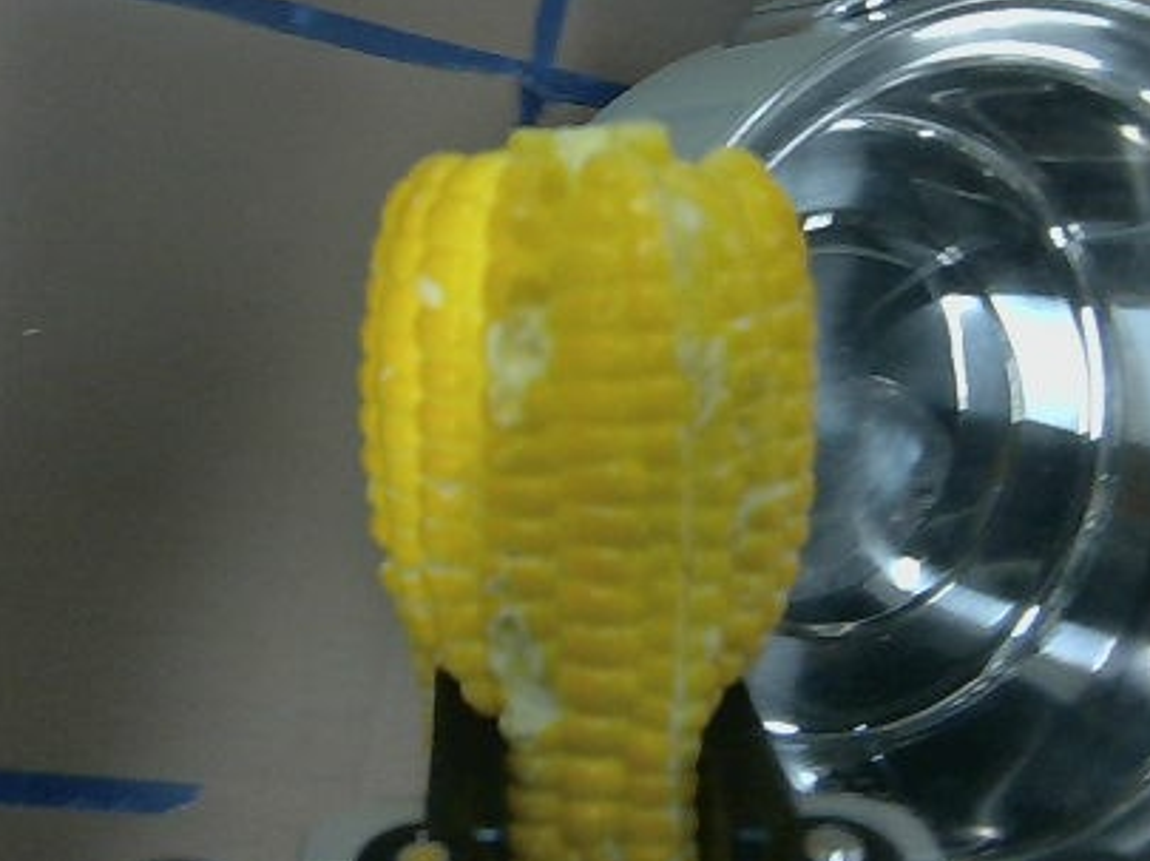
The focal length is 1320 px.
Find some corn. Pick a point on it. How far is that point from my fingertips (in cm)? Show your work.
Where the fingertips would meet: pixel (586, 745), depth ≈ 16.0 cm
Corn: pixel (592, 467), depth ≈ 14.3 cm
Ahead = object depth - fingertip depth = 14.3 - 16.0 = -1.7 cm
Right of the fingertips ≈ -0.1 cm
Down from the fingertips ≈ -3.6 cm
Total distance = √(ahead² + right² + down²) = √((-1.7)² + (-0.1)² + (-3.6)²) = 4.0 cm
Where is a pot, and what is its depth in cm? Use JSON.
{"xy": [1103, 439], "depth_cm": 39.7}
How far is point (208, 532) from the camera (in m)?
0.401
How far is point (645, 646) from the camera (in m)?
0.142
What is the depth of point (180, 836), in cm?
40.0
